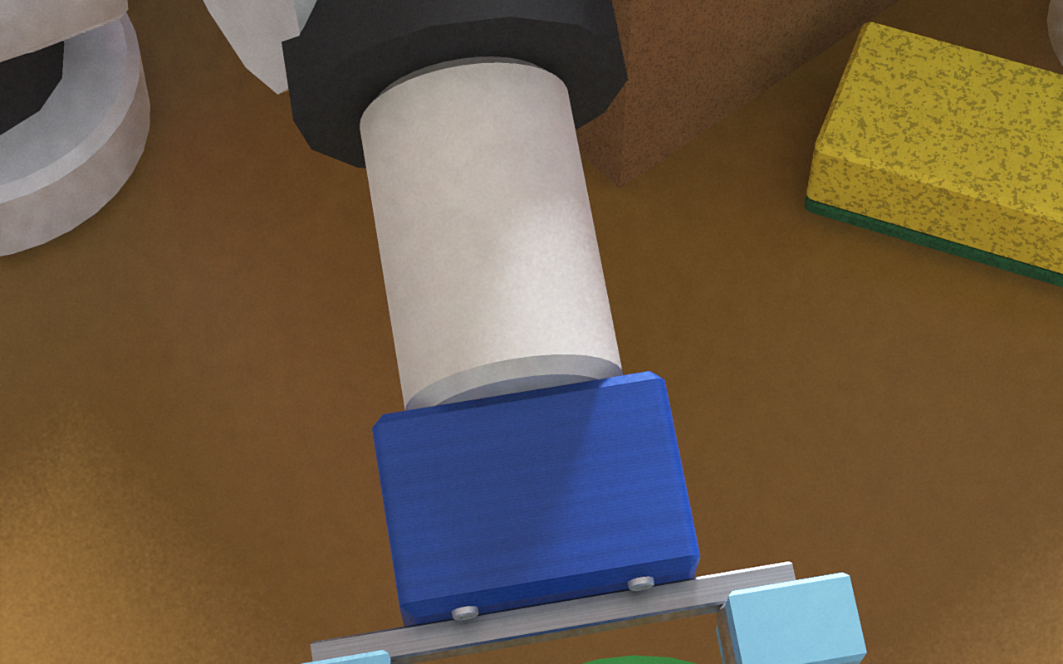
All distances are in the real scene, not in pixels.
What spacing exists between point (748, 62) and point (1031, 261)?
121 mm

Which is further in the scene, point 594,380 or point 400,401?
point 400,401

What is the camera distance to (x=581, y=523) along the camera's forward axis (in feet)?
1.402

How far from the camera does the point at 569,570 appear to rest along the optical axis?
424 mm

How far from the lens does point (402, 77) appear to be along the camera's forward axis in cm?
45.6

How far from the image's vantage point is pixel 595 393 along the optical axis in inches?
17.17

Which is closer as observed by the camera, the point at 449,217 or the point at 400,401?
the point at 449,217

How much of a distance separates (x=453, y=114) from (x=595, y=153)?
0.342 m

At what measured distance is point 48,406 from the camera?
729 mm

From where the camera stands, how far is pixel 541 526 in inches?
16.82

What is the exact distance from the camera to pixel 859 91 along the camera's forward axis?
2.510 ft

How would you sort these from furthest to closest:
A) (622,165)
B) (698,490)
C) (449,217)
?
(622,165) > (698,490) > (449,217)

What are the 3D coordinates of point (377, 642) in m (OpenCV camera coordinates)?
(-0.029, 0.059, 0.428)

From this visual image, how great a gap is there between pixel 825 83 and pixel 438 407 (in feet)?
1.349

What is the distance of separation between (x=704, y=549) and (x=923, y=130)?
0.546 feet

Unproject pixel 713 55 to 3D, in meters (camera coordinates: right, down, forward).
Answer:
(0.063, -0.095, 0.768)

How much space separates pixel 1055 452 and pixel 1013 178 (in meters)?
0.093

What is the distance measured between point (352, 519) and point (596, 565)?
0.949ft

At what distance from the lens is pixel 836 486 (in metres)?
0.714

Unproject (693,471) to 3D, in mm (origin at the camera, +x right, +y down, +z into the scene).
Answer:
(52, 45, 717)

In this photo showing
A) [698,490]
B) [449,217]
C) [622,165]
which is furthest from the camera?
[622,165]

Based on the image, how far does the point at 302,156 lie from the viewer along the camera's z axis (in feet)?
2.597
